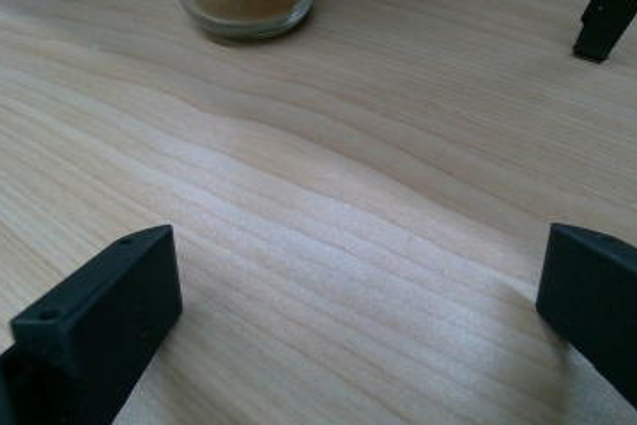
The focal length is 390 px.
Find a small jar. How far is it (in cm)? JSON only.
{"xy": [248, 20], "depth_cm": 14.9}
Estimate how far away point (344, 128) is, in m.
0.127
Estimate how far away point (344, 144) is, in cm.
12.2
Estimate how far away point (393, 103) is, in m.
0.134
